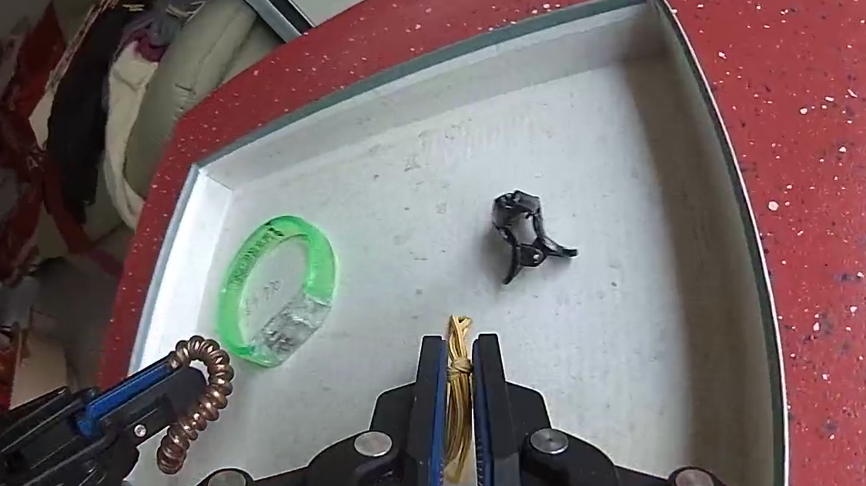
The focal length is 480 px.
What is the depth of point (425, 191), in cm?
20.7
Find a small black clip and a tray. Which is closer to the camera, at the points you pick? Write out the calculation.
Small black clip: pixel (516, 204), depth ≈ 16.0 cm
Tray: pixel (649, 344), depth ≈ 13.4 cm
Comparison: 13.4 < 16.0
Answer: tray
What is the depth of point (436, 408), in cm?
8.6
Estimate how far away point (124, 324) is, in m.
0.321
